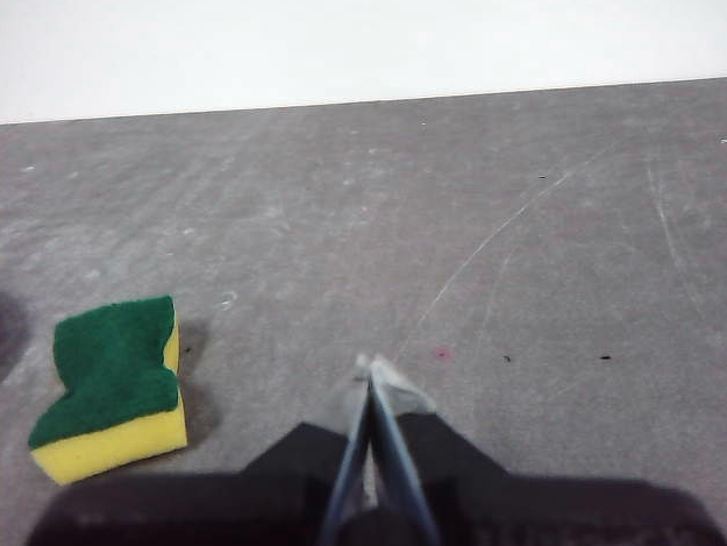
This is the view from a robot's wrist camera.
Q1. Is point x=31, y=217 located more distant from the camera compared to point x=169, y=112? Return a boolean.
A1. False

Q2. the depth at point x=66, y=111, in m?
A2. 0.830

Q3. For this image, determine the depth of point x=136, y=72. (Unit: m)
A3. 0.782

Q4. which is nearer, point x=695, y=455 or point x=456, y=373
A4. point x=695, y=455

